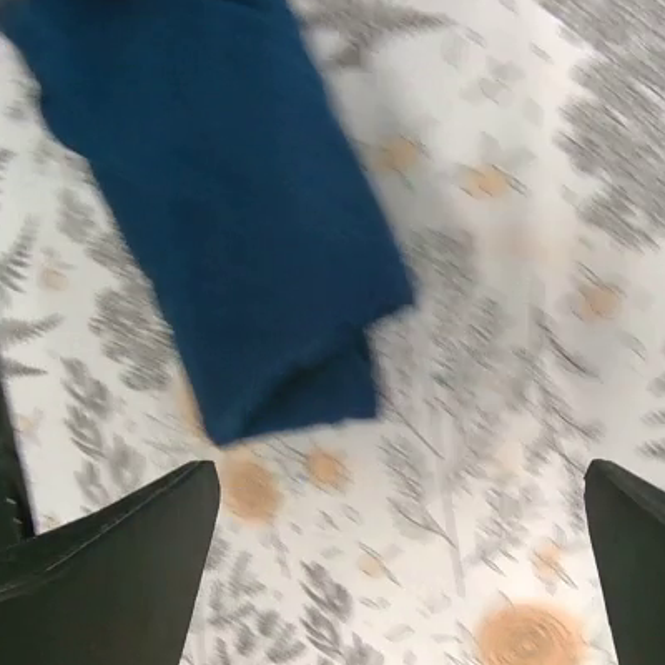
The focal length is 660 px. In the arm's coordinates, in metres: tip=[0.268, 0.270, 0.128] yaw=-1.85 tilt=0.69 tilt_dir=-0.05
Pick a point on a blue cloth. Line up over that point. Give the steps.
Blue cloth: at (185, 88)
Going straight down, the gripper lands at: (458, 380)
Offset right in the image: about -0.080 m
Offset up in the image: about 0.100 m
Image right, in the arm's axes = (cos(yaw), sin(yaw)) = (cos(-1.85), sin(-1.85)) = (-0.276, -0.961)
Image up, in the arm's axes = (-sin(yaw), cos(yaw)) = (0.961, -0.276)
Move = offset right * image right + offset up * image up = -0.080 * (-0.276, -0.961) + 0.100 * (0.961, -0.276) = (0.118, 0.049) m
Goal = tip + move = (0.268, 0.270) + (0.118, 0.049) = (0.386, 0.319) m
Distance to move = sqrt(0.118^2 + 0.049^2) = 0.128 m
Lined up before the move (within 0.02 m)? 0.128 >= 0.02, so no
